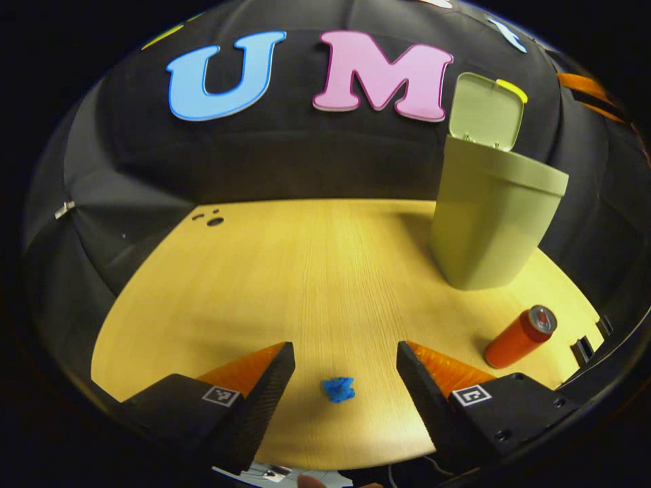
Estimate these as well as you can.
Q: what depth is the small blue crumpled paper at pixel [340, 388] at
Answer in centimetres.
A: 19.8
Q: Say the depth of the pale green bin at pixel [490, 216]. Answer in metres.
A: 0.242
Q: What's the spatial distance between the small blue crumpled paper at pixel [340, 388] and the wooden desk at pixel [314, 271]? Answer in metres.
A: 0.239
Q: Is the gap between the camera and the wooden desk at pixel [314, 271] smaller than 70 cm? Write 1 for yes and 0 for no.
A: 1
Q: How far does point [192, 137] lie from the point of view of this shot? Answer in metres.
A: 0.441
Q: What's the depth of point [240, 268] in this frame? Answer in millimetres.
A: 400
